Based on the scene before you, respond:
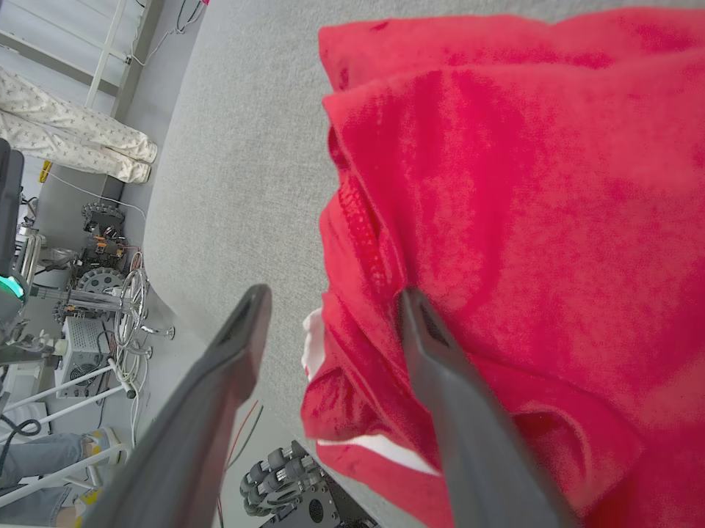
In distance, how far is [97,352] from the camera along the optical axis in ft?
6.246

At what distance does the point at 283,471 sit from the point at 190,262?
303 millimetres

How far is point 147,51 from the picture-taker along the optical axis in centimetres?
239.1

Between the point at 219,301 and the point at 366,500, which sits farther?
the point at 219,301

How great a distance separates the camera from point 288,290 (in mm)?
200

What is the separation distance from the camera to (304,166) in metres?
0.198

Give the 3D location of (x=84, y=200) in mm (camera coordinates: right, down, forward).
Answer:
(-1700, -404, 2111)

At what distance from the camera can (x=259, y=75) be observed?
0.250 metres

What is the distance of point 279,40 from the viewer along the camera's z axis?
237 millimetres

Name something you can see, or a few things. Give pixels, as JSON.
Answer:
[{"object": "person", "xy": [58, 125]}, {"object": "red cloth", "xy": [586, 184]}]

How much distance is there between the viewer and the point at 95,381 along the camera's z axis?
6.313 ft

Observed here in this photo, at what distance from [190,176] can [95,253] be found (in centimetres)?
228.3

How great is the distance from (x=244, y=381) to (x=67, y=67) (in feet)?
10.053

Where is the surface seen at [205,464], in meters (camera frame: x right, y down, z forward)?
(-0.026, 0.036, 0.062)

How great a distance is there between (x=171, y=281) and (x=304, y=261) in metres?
0.209

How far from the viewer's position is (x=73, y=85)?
85.96 inches

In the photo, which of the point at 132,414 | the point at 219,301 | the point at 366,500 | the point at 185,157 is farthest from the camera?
the point at 132,414
